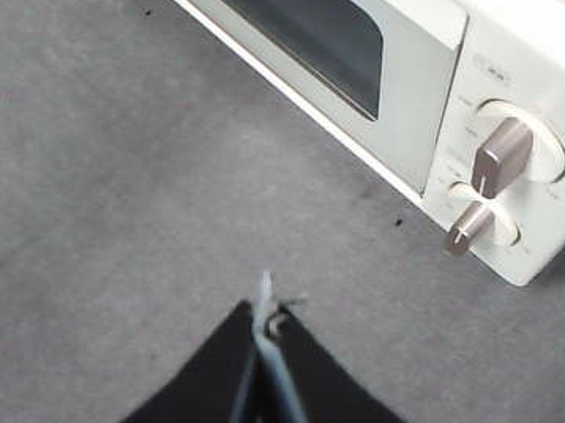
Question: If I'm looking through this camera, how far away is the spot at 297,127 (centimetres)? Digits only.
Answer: 43.2

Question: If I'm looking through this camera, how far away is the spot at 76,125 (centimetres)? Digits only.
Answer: 44.3

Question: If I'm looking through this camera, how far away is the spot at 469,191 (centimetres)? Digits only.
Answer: 30.8

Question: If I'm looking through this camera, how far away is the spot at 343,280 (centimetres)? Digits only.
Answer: 39.7

